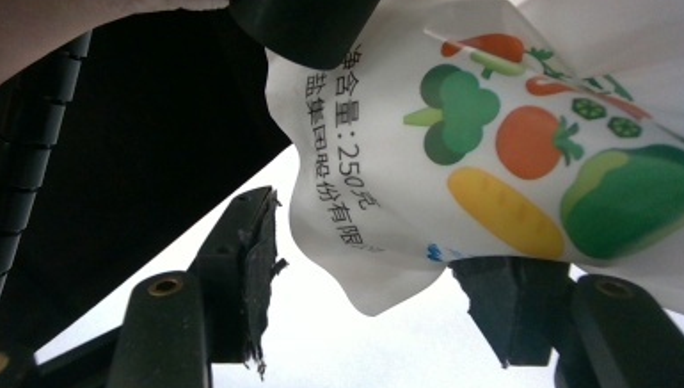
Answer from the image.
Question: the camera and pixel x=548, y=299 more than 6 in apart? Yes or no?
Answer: no

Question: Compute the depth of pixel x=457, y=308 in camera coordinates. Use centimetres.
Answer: 23.1 cm.

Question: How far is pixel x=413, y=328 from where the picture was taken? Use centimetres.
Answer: Looks like 23.0 cm.

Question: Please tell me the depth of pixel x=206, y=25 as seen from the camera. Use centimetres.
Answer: 112.0 cm, roughly.

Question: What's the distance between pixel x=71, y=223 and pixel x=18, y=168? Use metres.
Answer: They're about 1.047 m apart.

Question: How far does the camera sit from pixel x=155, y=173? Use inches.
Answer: I'd estimate 41.5 in.

